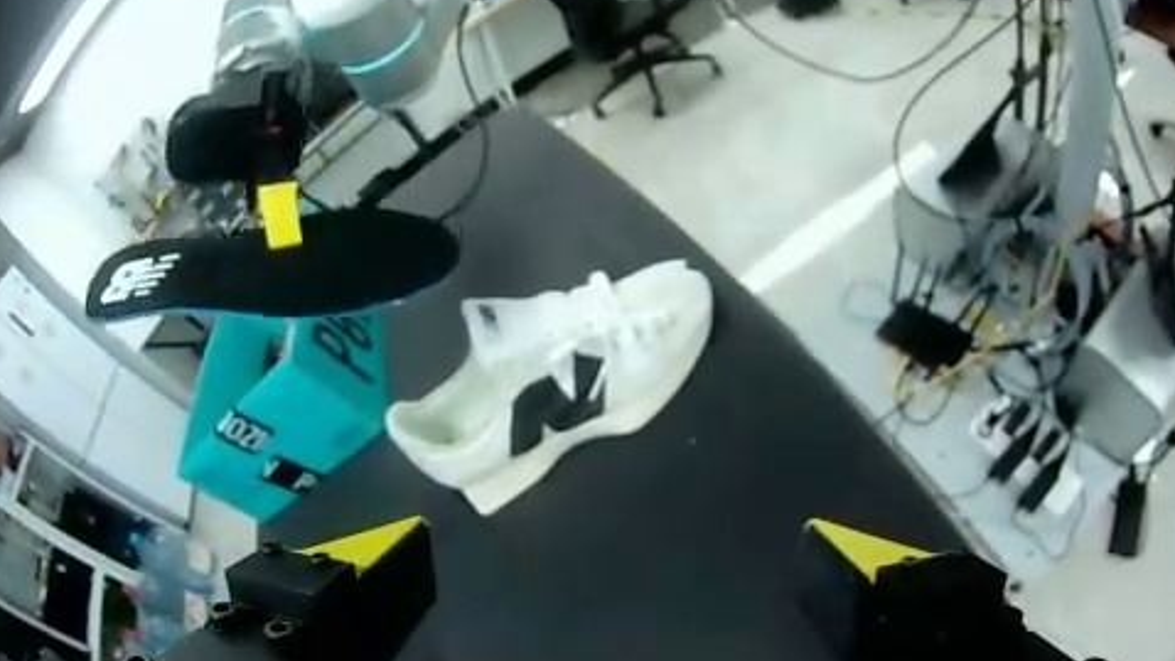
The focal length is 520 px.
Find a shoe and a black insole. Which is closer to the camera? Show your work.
Shoe: at (576, 367), depth ≈ 39.3 cm
Black insole: at (362, 256), depth ≈ 27.9 cm
Compare the depths: 27.9 < 39.3
Closer to the camera: black insole
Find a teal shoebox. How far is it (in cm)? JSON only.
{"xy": [291, 391], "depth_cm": 47.8}
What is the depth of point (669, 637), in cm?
31.2
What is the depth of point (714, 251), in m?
1.599
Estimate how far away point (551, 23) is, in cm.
292.6
